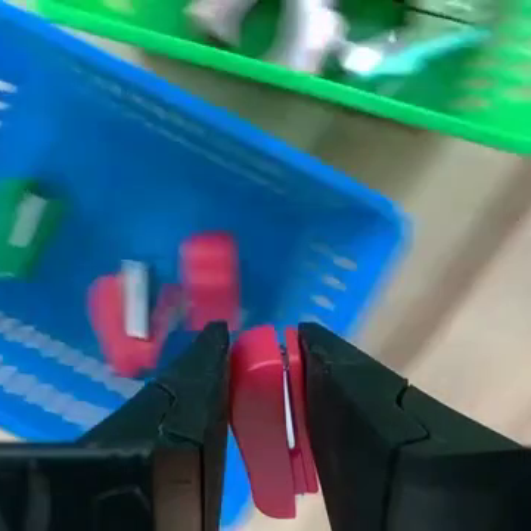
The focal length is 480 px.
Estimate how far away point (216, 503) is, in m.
0.074
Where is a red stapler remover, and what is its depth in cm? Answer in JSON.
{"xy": [269, 415], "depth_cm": 9.3}
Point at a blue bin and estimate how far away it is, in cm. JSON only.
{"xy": [3, 102], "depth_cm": 18.3}
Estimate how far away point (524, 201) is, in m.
0.188
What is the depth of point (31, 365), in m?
0.176
